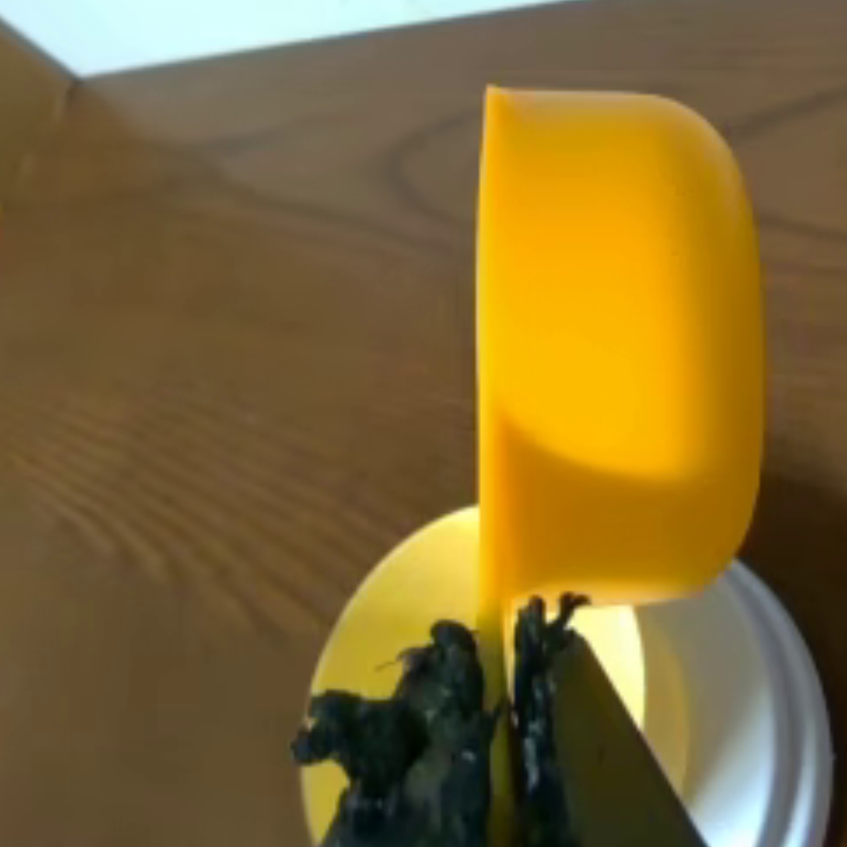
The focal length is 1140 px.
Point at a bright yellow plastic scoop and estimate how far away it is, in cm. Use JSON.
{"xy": [624, 351], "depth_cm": 10.1}
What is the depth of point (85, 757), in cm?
54.2
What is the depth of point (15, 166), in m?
0.995
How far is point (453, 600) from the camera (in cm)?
35.7
